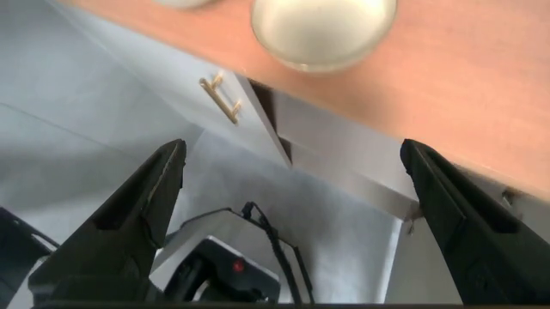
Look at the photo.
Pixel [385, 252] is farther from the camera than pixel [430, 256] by 37.3 centimetres.
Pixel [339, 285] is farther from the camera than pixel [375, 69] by 63.5 centimetres.
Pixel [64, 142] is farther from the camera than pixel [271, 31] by 35.2 centimetres.
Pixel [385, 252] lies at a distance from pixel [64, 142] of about 94.4 centimetres.
